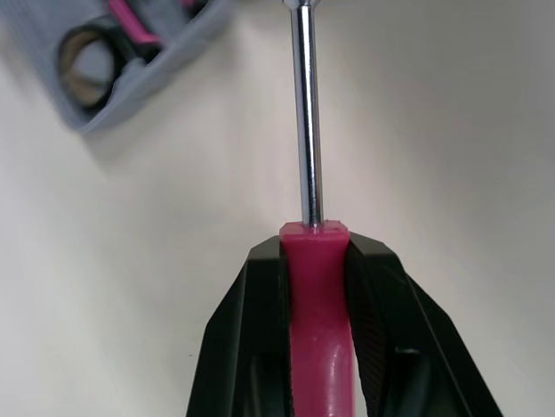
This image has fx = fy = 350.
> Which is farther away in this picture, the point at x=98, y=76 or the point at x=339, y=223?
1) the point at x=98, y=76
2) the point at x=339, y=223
1
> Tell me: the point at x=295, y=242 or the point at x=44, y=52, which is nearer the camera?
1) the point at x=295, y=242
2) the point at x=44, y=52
1
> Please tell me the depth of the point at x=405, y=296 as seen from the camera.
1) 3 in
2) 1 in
1
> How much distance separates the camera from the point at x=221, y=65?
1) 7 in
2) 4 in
1
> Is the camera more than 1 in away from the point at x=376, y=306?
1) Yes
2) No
1
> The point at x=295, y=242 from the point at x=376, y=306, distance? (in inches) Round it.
1 in
